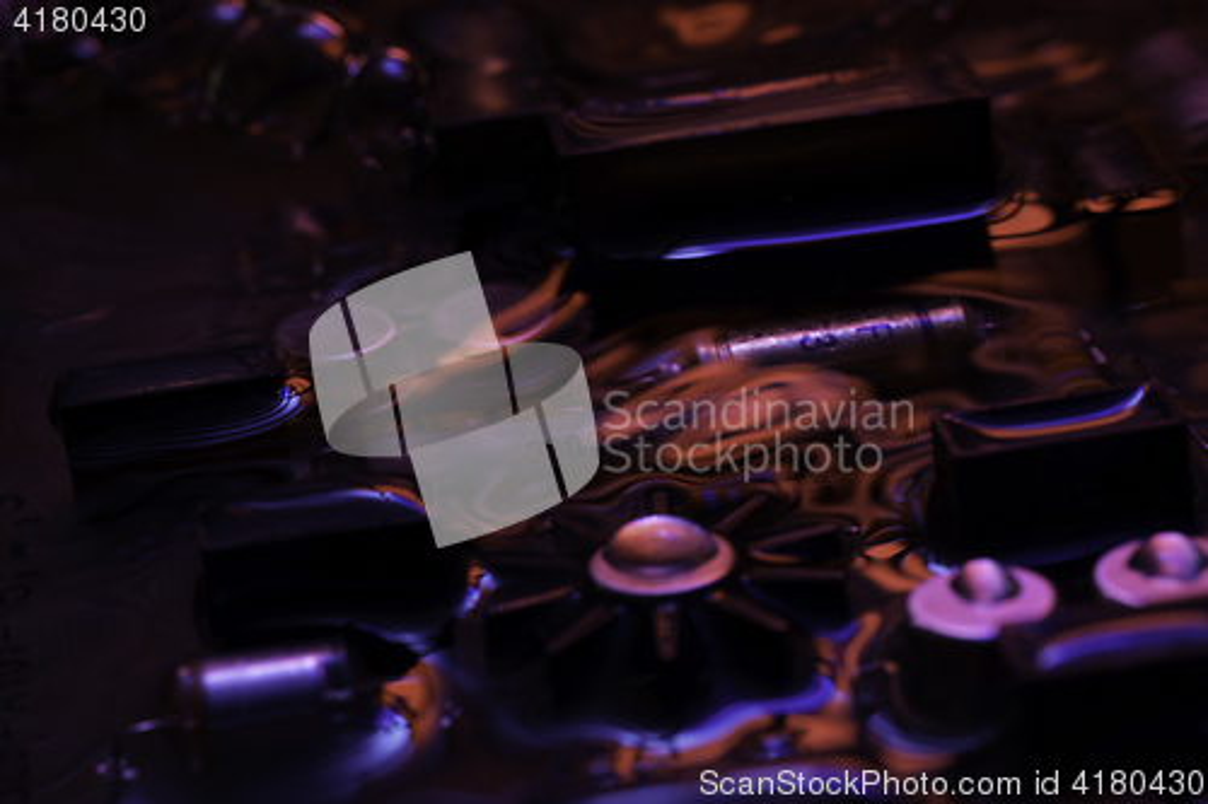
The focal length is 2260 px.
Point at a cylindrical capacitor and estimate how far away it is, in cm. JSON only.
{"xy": [856, 341], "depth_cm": 14.5}
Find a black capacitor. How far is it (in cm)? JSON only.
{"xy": [1059, 476], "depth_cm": 12.6}
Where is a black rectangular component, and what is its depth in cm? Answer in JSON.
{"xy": [774, 162], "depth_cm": 15.9}
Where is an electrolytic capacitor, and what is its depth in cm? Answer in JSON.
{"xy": [271, 703], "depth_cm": 11.8}
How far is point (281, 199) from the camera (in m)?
0.175
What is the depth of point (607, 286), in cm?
15.7
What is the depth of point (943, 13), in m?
0.183
